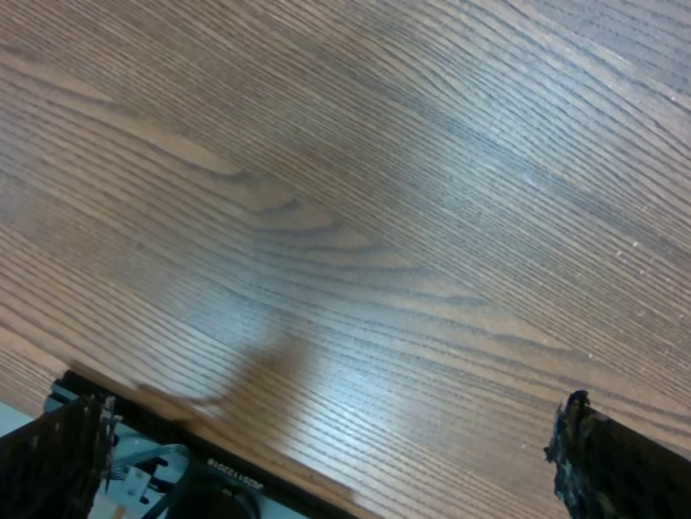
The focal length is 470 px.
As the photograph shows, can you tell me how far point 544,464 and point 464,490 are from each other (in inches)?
2.50

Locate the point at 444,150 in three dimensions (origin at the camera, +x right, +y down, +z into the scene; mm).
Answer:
(61, -68, 293)

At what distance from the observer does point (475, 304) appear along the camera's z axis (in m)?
0.318

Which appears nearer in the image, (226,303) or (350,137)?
(350,137)

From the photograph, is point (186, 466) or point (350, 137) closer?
point (350, 137)

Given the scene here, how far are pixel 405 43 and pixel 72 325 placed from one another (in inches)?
12.12

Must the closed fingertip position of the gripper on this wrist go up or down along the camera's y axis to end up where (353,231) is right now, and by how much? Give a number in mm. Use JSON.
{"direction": "up", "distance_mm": 53}

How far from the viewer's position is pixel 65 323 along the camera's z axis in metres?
0.348

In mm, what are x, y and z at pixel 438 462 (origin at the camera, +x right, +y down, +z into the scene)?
(70, 154, 355)

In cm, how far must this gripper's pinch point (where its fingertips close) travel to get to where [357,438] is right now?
28.0

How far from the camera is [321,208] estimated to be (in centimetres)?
30.8

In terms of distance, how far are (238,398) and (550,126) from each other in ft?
0.939

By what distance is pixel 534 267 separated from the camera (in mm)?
308

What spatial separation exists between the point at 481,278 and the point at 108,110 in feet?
0.885

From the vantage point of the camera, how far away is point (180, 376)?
353 millimetres

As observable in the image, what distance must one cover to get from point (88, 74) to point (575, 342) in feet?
1.208

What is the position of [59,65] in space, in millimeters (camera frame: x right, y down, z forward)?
(-185, -125, 297)

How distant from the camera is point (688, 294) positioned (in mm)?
304

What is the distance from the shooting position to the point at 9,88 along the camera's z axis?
0.303m

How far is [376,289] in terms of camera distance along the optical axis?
0.321m

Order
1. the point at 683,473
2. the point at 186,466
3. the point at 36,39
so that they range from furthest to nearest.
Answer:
the point at 186,466
the point at 36,39
the point at 683,473

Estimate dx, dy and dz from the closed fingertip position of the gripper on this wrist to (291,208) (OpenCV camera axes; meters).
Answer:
(-0.033, -0.068, 0.215)

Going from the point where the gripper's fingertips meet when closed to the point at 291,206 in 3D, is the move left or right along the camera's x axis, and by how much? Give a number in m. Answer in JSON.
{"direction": "left", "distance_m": 0.033}

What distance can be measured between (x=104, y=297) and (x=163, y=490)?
0.152 m

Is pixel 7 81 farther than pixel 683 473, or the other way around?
pixel 7 81

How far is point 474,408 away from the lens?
34.0 cm

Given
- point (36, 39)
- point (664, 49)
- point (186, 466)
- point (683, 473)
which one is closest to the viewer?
point (683, 473)
